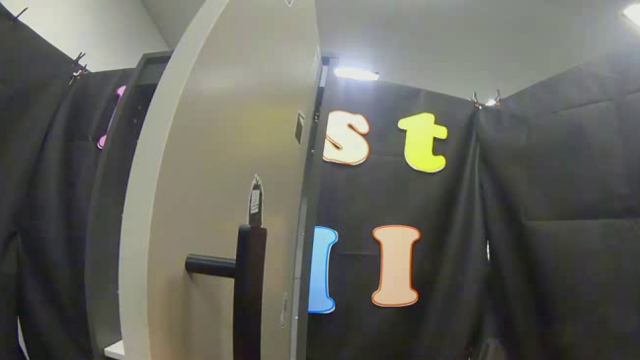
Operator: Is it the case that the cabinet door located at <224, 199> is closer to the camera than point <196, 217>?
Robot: no
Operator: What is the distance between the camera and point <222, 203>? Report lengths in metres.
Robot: 0.175 m
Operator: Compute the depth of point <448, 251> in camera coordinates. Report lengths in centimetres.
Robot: 82.5 cm
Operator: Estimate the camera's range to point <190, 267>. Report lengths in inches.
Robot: 5.2 in
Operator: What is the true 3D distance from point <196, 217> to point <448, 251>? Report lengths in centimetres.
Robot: 82.9 cm
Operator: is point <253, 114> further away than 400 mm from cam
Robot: no
